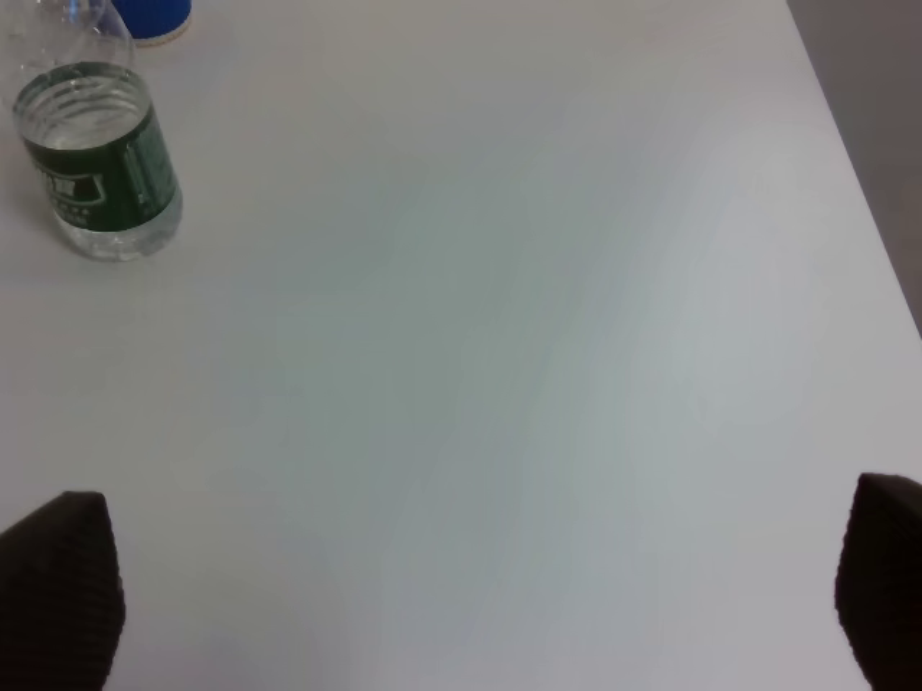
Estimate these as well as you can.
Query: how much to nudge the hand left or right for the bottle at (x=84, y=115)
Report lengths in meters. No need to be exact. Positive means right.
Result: -0.16
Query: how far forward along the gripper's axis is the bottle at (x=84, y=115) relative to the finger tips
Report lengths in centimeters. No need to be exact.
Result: 28
